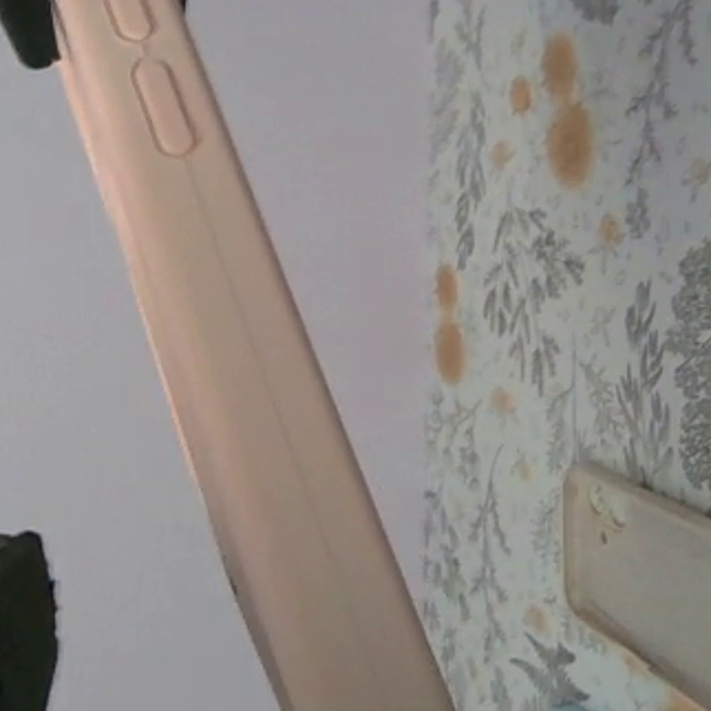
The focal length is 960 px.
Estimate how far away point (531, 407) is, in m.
0.512
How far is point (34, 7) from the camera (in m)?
0.112
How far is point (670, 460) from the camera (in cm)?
40.7
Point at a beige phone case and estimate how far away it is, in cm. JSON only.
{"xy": [321, 592], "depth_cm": 7.8}
